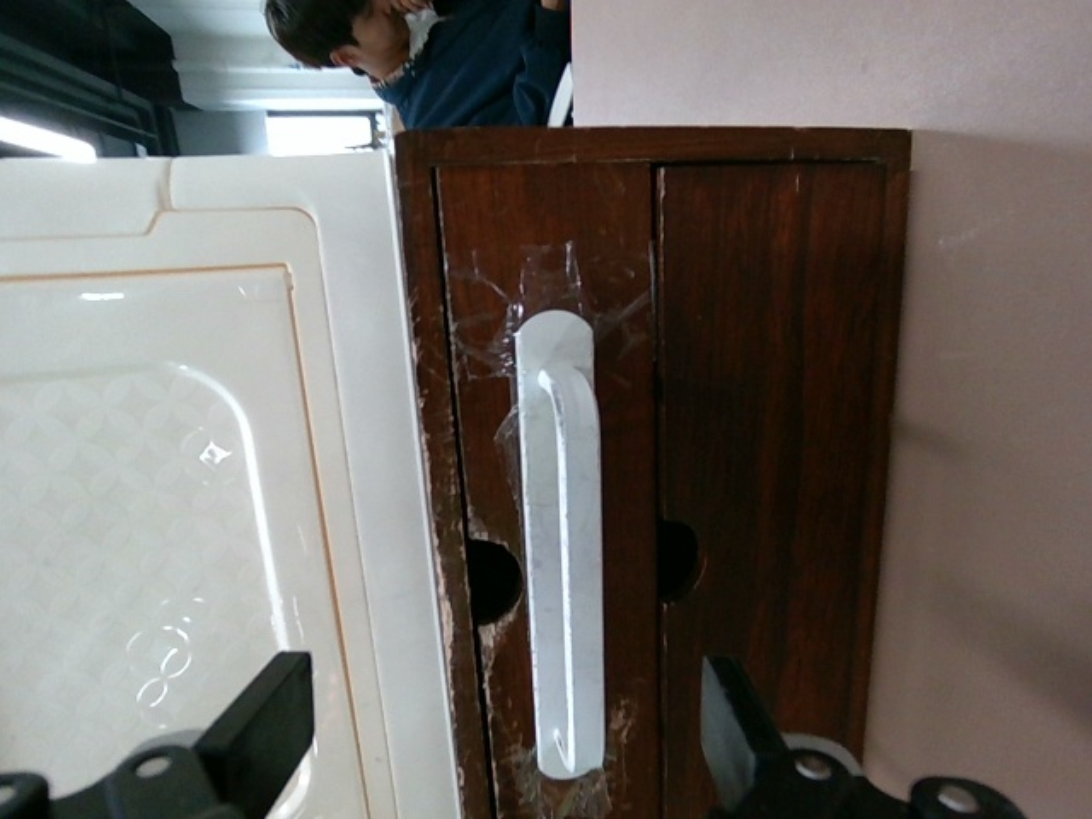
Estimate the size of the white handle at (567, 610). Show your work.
Real span ≈ 18.8 cm
Edges: (552, 311), (576, 776)
Span in pixels = √((576 - 552)² + (776 - 311)²) = 466 px
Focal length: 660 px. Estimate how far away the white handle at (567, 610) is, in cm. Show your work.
Distance = focal length × real span / span in pixels = 660 × 18.8 / 466 = 26.6 cm
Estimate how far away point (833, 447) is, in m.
0.29
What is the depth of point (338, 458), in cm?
25.2
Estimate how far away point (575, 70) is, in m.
0.68
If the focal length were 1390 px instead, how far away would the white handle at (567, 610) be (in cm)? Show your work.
Distance = focal length × real span / span in pixels = 1390 × 18.8 / 466 = 56.1 cm
